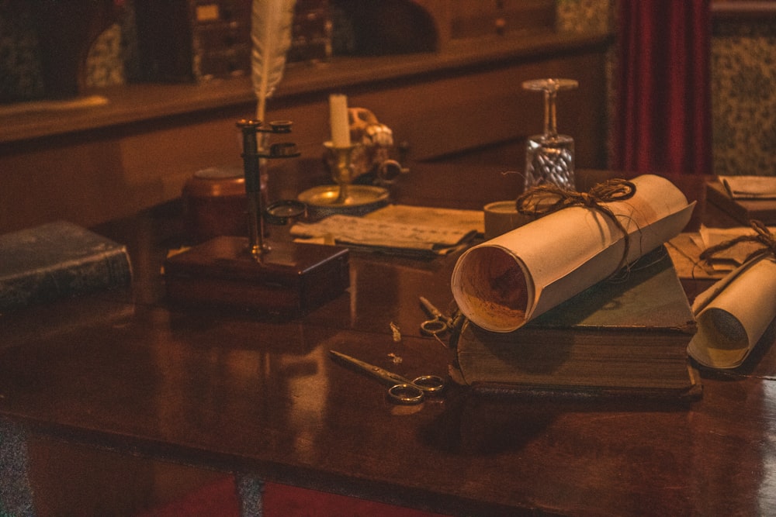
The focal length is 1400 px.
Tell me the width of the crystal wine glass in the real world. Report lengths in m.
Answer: ~0.07 metres.
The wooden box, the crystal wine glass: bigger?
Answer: The wooden box.
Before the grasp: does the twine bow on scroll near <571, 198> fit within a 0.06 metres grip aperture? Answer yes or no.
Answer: No.
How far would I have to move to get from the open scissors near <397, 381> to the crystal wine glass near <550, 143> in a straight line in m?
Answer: ~0.71 metres.
